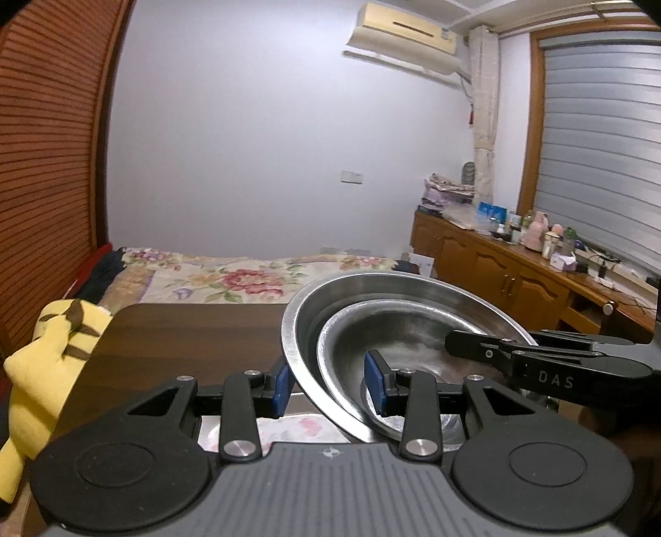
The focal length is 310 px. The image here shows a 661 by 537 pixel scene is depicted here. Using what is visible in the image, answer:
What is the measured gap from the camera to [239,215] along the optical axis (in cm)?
210.0

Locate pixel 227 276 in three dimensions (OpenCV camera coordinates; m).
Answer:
(-0.455, -0.048, 1.270)

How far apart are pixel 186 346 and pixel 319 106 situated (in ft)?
6.794

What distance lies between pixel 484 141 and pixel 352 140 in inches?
39.69

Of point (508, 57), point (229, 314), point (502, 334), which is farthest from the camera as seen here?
point (508, 57)

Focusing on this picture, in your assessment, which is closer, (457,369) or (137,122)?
(457,369)

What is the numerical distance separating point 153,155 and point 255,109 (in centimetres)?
79.0

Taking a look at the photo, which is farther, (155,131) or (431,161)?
(431,161)

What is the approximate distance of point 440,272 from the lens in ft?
6.966

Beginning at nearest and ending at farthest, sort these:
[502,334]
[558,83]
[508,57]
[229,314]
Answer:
[502,334]
[229,314]
[558,83]
[508,57]

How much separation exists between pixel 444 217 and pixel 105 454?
7.554 ft

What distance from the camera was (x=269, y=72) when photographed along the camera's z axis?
173.0cm

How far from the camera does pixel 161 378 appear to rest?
31.2 centimetres

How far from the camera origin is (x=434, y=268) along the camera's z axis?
85.88 inches

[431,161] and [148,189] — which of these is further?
[431,161]

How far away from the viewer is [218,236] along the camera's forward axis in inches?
83.28

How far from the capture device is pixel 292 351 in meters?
0.137

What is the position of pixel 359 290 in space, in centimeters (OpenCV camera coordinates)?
(1.8, 0.2, 21.9)

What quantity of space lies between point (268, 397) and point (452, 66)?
2.657 meters

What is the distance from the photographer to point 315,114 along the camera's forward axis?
6.378 feet

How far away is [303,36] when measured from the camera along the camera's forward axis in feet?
5.451

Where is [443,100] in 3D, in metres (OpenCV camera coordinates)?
(0.918, -1.558, 2.098)

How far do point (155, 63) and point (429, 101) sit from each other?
212.6 centimetres
